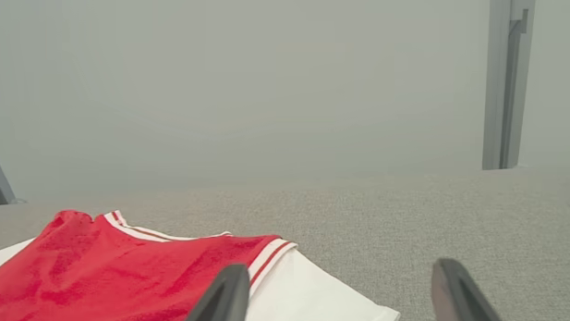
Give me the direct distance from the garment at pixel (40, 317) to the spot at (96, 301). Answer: Straight line: 0.03 meters.
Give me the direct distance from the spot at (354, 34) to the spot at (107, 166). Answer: Straight line: 0.54 meters.
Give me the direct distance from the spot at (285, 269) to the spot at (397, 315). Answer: Straight line: 0.10 meters.
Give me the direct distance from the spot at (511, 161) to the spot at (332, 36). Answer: Straight line: 0.38 meters.
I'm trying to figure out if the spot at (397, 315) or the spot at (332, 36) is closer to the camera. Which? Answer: It's the spot at (397, 315).
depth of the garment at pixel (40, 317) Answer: Approximately 0.30 meters.
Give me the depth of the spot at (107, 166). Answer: The camera is 0.95 meters from the spot at (107, 166).
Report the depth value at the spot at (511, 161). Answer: I'd say 0.79 meters.
